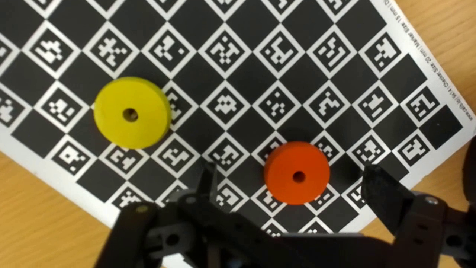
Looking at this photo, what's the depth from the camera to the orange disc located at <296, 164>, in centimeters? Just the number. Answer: 14.9
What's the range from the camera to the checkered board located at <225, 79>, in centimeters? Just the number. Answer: 14.3
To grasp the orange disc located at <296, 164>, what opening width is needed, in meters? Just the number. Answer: 0.037
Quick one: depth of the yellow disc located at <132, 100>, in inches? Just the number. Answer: 5.2
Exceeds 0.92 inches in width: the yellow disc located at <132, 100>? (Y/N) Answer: Y
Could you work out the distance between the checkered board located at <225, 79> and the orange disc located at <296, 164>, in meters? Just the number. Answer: 0.060
